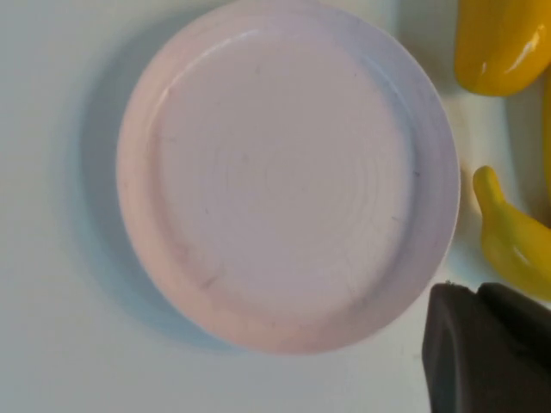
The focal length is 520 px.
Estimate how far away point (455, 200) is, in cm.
31.8
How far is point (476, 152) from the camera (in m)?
0.33
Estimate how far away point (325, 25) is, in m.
0.30
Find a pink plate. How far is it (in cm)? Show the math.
Pixel: (287, 169)
Opposite edges: (117, 176), (458, 176)
Size in pixels = 458 - 117 = 341 px
Actual size ≈ 20.2 cm
Depth = focal length · actual size / size in pixels = 520 · 20.2 / 341 = 30.8 cm
